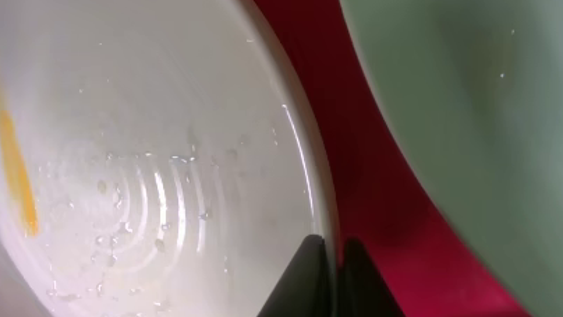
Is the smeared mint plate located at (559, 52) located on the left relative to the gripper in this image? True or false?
False.

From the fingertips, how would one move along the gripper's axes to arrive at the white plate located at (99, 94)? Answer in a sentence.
Your fingertips get to the white plate located at (99, 94) if you move the hand 7.0cm left, 1.4cm up and 5.0cm forward.

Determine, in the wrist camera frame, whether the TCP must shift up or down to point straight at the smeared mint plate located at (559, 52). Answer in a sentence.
In the camera picture, the jaws need to travel toward the smeared mint plate located at (559, 52) by going up.

